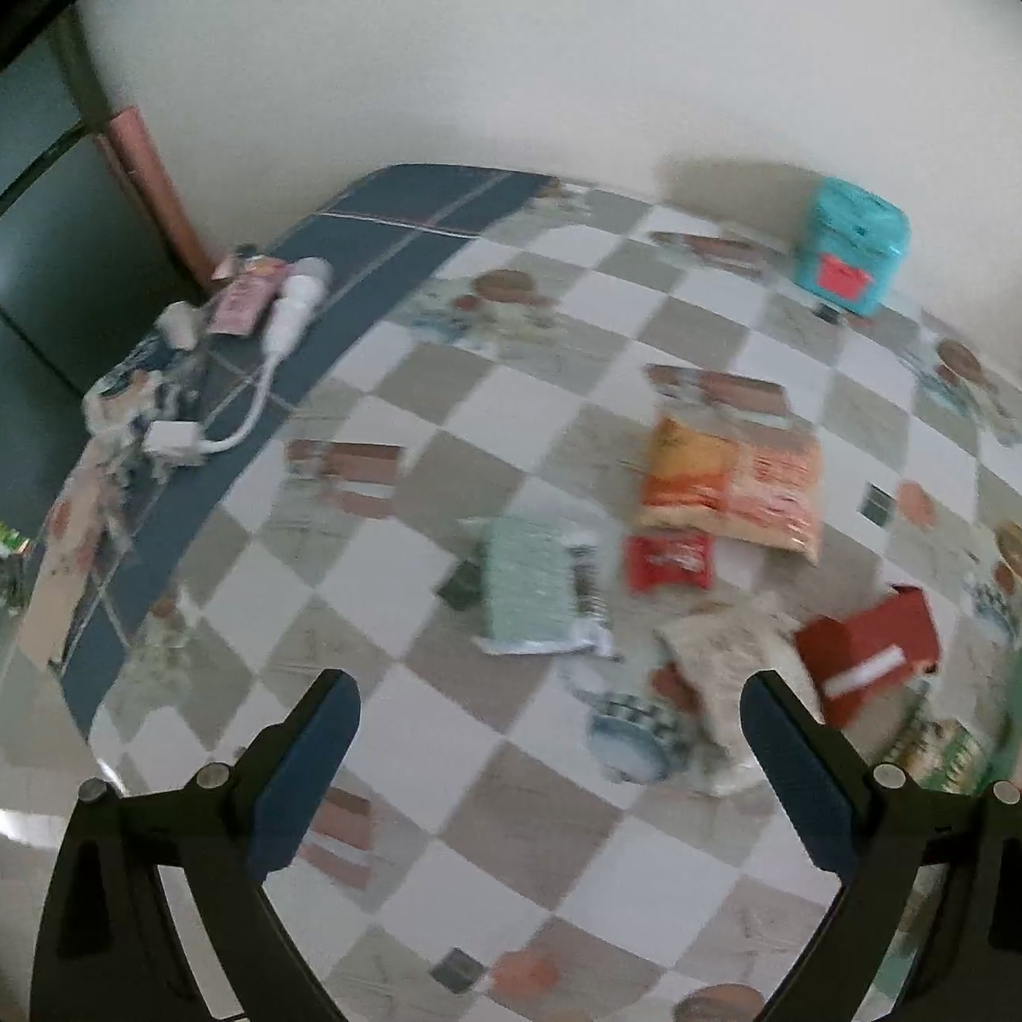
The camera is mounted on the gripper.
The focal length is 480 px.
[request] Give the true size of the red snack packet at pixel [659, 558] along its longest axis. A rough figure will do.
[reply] 4 centimetres.
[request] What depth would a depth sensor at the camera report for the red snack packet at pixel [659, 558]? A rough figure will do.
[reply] 23 centimetres.
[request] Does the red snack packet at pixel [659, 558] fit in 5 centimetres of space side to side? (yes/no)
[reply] Yes.
